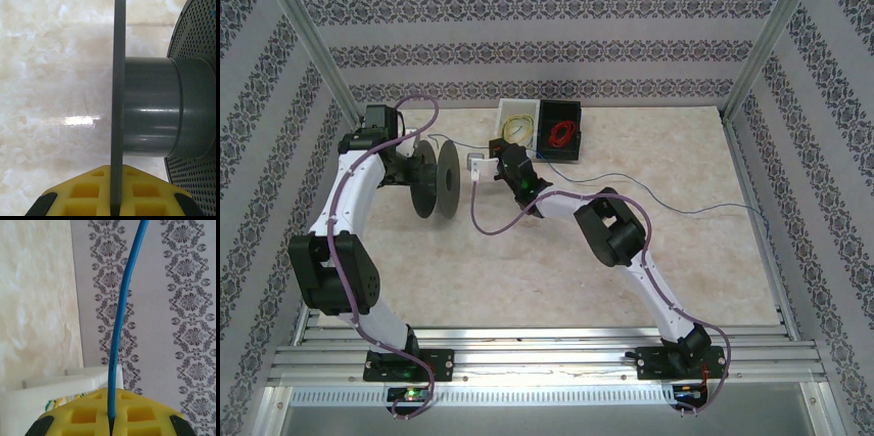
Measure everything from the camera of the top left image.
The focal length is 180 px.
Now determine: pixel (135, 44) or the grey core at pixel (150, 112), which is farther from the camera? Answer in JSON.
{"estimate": "pixel (135, 44)"}
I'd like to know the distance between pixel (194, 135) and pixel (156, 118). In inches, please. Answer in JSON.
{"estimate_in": 1.0}
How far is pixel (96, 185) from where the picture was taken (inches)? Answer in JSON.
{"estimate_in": 2.8}
